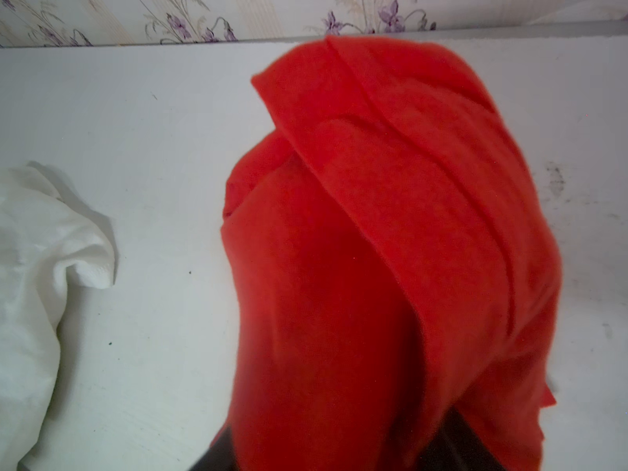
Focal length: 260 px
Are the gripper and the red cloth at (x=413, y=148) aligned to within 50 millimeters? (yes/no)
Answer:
No
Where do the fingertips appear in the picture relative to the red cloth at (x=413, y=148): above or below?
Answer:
Below
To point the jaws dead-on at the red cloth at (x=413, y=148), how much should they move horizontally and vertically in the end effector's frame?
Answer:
Right 0.8 inches; up 3.0 inches
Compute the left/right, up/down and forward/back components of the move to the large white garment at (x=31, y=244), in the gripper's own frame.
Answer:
Left 11.4 inches; down 1.2 inches; forward 6.2 inches
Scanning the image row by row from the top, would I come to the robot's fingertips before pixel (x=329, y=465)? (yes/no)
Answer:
Yes
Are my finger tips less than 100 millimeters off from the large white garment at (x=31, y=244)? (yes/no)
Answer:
No
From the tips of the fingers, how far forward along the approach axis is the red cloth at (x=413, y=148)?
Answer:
0.4 inches
